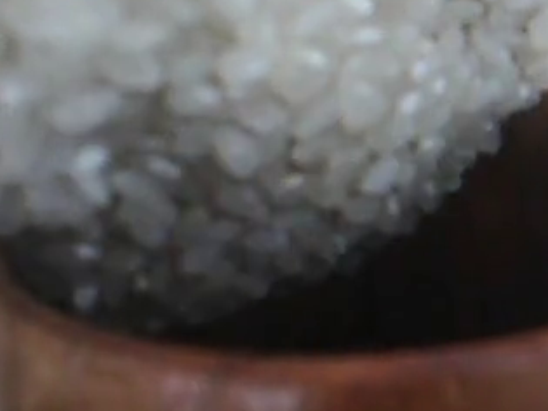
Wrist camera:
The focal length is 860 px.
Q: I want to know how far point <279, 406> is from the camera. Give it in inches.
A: 2.2 in
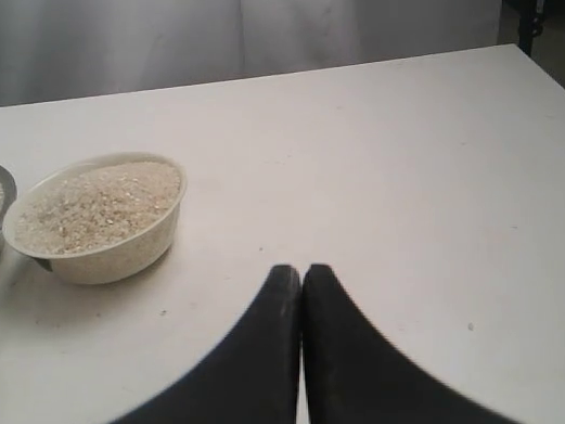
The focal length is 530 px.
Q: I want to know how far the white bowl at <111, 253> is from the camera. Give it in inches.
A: 13.3 in
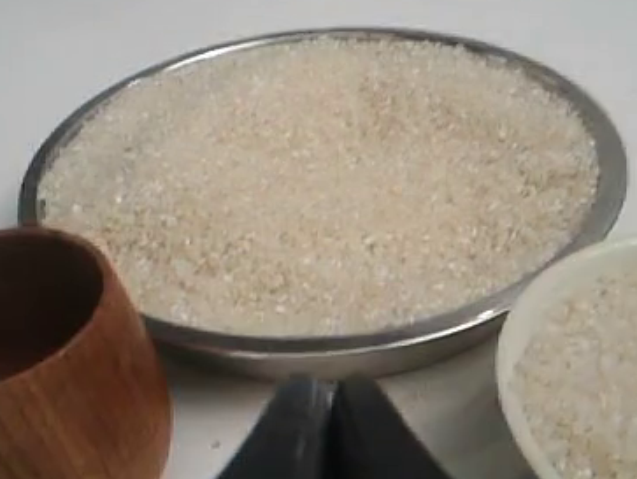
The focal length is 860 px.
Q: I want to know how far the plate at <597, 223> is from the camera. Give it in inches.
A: 11.7 in
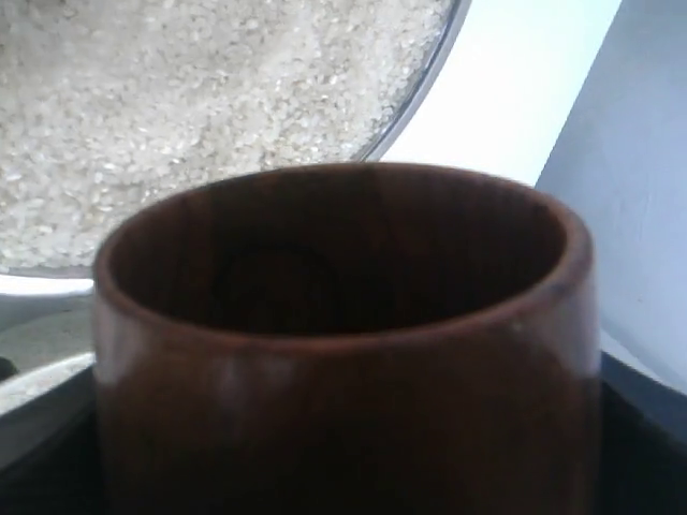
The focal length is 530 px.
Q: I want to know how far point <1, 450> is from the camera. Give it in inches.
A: 2.7 in
